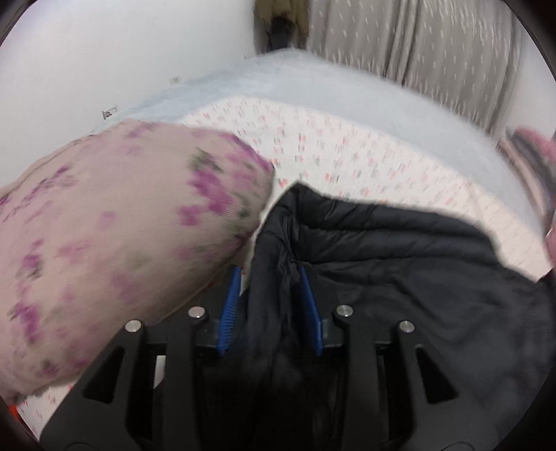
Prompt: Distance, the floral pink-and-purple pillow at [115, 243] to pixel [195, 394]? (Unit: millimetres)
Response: 88 millimetres.

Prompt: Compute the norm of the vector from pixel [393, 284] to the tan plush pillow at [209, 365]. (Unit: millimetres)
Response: Tan plush pillow not found.

